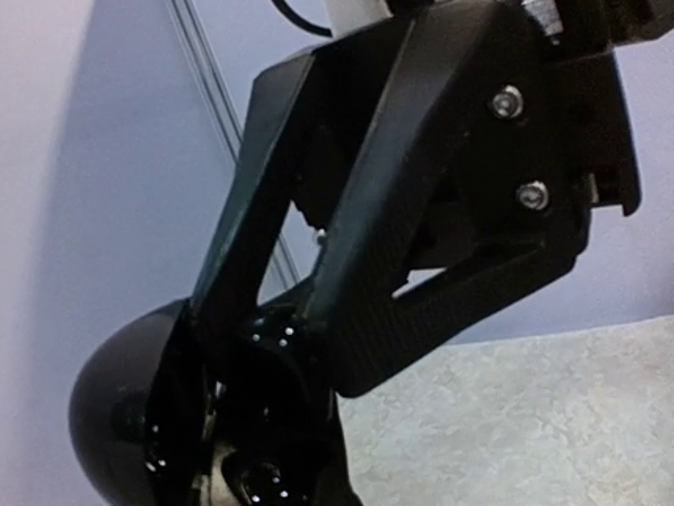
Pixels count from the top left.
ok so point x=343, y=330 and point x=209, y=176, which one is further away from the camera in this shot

Point x=209, y=176.

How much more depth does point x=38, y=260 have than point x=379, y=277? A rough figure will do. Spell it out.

Forty-nine centimetres.

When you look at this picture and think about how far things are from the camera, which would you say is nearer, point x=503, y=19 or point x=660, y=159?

Point x=503, y=19.

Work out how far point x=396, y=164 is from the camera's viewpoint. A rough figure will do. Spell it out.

Eight centimetres.

